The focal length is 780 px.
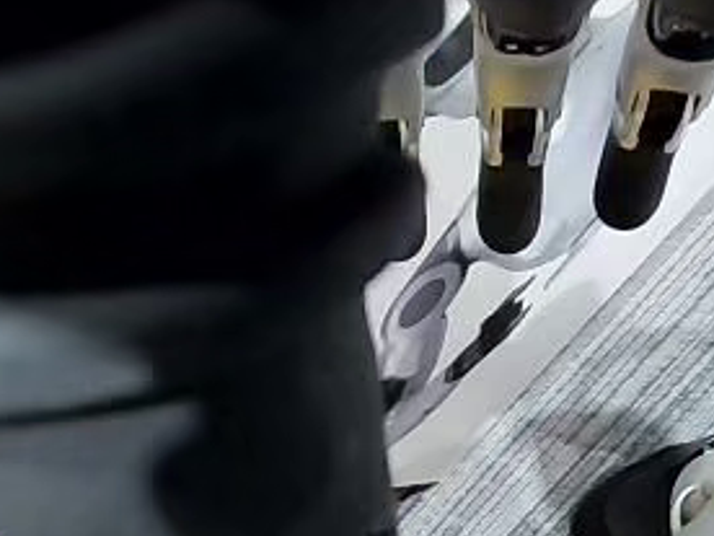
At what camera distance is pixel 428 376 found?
35.8 centimetres

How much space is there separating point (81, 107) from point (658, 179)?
13.7 centimetres

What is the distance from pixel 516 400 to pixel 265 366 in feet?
1.608

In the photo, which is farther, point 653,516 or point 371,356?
point 653,516

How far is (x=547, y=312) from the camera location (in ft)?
1.417

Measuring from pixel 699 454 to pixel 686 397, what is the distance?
3.8 centimetres

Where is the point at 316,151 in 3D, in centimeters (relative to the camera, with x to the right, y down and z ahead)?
(-0.3, -0.8, 5.7)

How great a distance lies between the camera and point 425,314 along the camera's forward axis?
0.303 meters

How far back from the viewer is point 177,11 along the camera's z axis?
4.9 cm

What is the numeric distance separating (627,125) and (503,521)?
0.422 meters

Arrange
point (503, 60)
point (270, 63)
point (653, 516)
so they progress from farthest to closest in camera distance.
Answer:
point (653, 516), point (503, 60), point (270, 63)

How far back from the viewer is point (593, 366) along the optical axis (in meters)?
0.506

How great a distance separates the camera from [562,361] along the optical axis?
51.7 cm

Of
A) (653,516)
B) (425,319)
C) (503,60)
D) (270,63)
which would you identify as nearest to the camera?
(270,63)

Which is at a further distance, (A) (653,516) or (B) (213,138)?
(A) (653,516)

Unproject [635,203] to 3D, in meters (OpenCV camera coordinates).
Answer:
(0.060, -0.014, 0.167)

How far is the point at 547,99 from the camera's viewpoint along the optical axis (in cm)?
14.7

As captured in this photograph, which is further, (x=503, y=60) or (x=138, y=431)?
(x=503, y=60)

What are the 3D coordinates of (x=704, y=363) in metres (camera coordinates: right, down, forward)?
(0.223, 0.060, 0.474)

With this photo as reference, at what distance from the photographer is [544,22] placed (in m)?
0.121

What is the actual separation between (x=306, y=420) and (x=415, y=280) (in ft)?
0.700

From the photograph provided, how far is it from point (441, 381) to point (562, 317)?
123 millimetres

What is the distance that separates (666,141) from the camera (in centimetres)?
15.1
